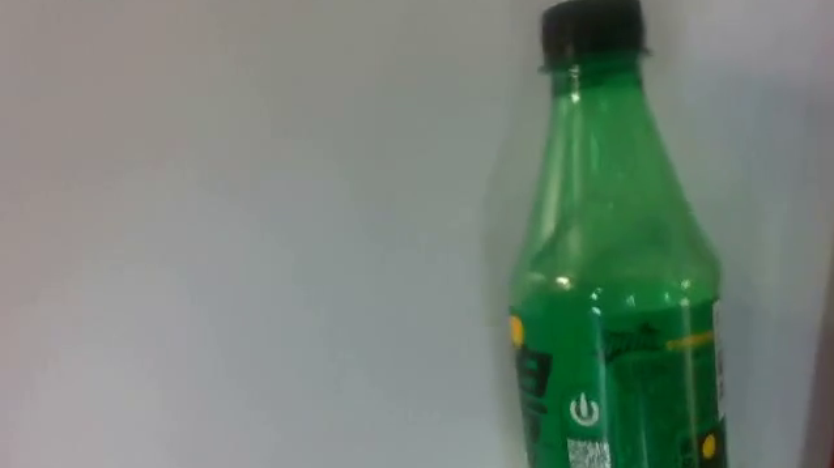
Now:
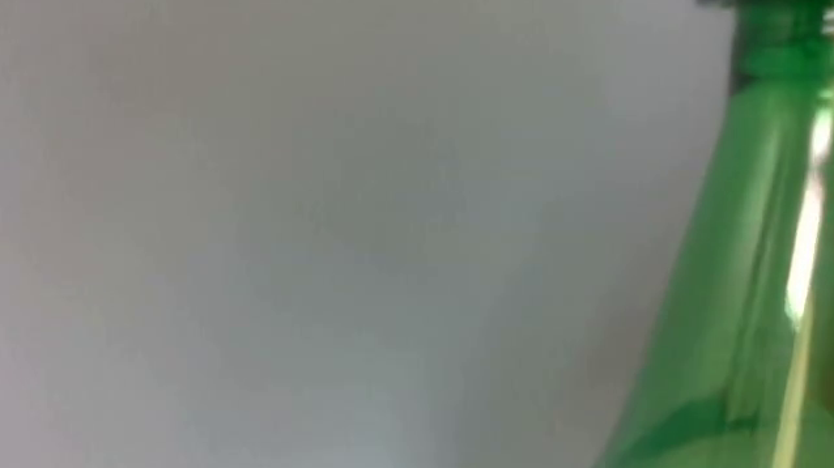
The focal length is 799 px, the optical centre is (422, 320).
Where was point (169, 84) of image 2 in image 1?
[409, 74]
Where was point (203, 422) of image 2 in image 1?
[421, 271]
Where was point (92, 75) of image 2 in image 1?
[368, 71]
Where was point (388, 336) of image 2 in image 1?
[529, 219]
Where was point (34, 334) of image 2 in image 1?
[331, 219]
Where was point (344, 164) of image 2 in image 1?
[504, 116]
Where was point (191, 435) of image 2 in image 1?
[414, 279]
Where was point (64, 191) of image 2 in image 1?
[351, 137]
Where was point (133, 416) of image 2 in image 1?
[383, 267]
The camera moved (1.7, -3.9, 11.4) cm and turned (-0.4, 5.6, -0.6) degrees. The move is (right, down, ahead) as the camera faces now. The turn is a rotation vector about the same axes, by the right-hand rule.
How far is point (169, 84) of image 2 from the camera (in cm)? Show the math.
Same point in image 1: (409, 74)
Lens distortion: small
With the camera's turn undone = (409, 74) rotated by (0.4, -5.6, 0.6) degrees = (333, 66)
Disparity in x = 333 − 169 = 164 px
Pixels from centre = 333 − 422 = -89 px
Depth = (focal length × move right − pixels from centre × move ahead) ÷ disparity = (799 × 1.7 − (-89) × 11.4) ÷ 164 = (1358.3 − (-1014.6)) ÷ 164 = 2372.9 ÷ 164 = 14.5 cm
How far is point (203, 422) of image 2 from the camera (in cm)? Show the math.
Same point in image 1: (421, 271)
Lens distortion: small
With the camera's turn undone = (421, 271) rotated by (0.4, -5.6, 0.6) degrees = (343, 265)
Disparity in y = 265 − 422 = -157 px
Pixels from centre = 265 − 320 = -55 px
Depth = (focal length × move down − pixels from centre × move ahead) ÷ disparity = (799 × (-3.9) − (-55) × 11.4) ÷ (-157) = (-3116.1 − (-627)) ÷ (-157) = -2489.1 ÷ (-157) = 15.9 cm
